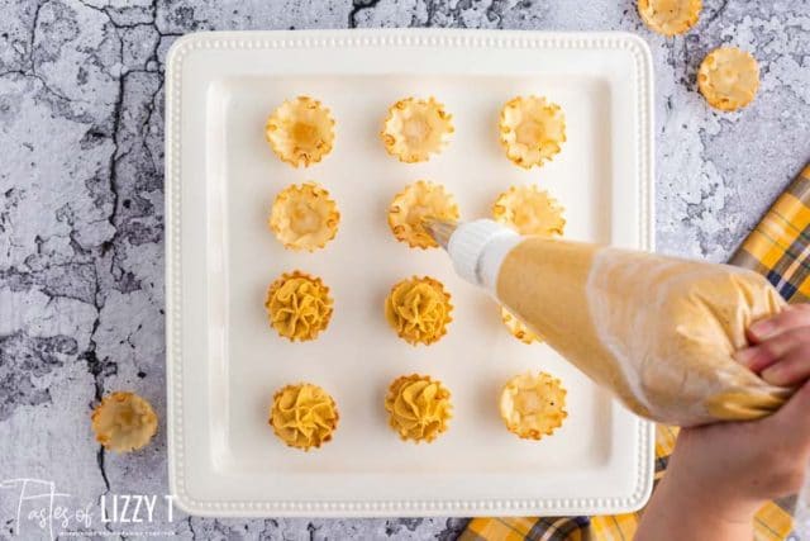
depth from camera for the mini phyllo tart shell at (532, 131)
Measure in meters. Depth: 0.792 meters.
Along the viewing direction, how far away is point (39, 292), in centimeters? 84.8 centimeters or so.
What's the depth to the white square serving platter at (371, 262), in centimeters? I'd say 80.2 centimeters.
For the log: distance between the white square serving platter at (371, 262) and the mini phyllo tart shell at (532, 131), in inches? Straight line: 5.3 inches.
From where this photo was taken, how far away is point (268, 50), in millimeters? Roughly 790 millimeters.
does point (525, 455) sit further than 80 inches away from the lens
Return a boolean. False
